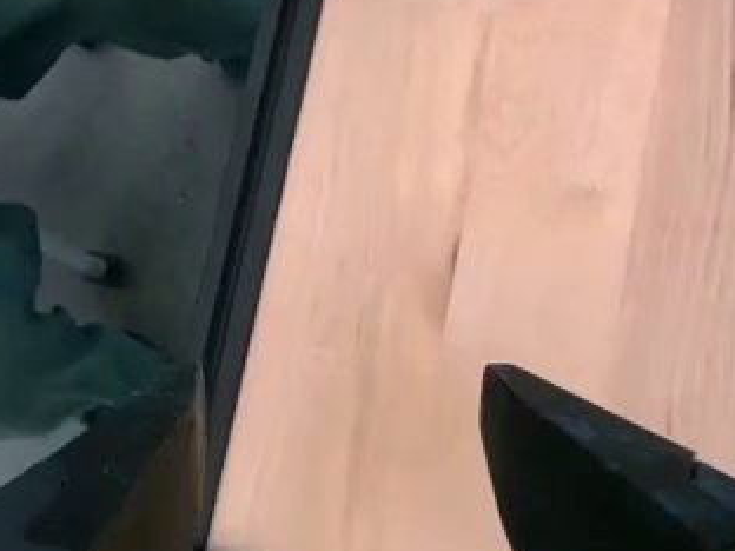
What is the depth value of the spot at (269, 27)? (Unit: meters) 0.246 m
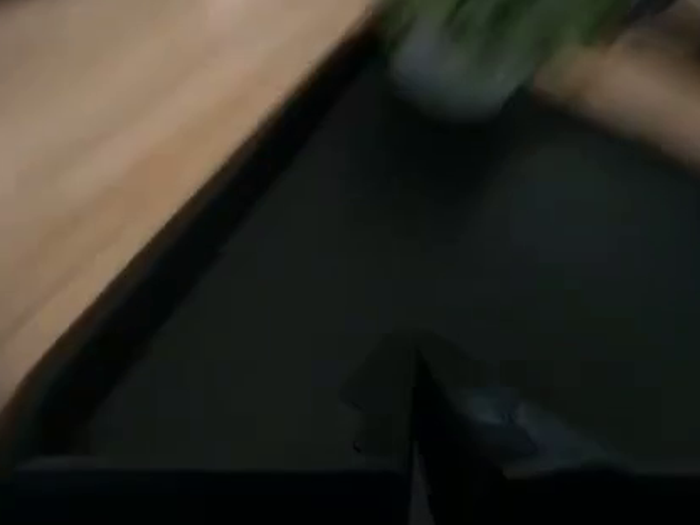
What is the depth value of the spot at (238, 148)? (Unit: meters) 0.328 m
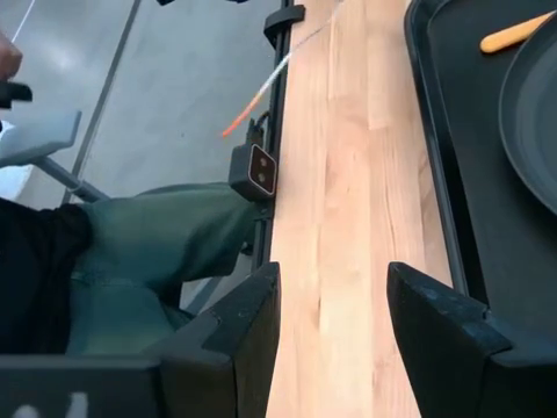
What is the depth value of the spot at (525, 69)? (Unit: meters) 0.301 m
